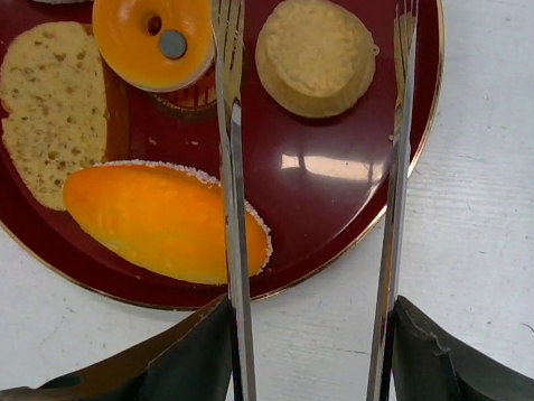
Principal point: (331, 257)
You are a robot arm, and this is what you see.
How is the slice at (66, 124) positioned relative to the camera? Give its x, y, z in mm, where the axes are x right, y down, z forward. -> (-157, -79, 257)
